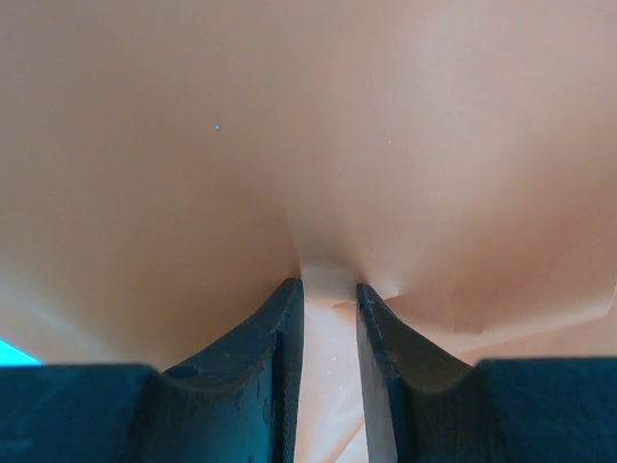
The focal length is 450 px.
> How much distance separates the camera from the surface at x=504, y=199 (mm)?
It's 168 mm away.
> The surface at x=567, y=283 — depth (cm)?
Around 20.2 cm.
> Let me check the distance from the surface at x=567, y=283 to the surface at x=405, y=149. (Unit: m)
It comes to 0.116 m.
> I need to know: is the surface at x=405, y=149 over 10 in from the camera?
nope
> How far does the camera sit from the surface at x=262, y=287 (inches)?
I'd say 6.0 in.
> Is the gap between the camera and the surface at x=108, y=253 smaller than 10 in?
yep
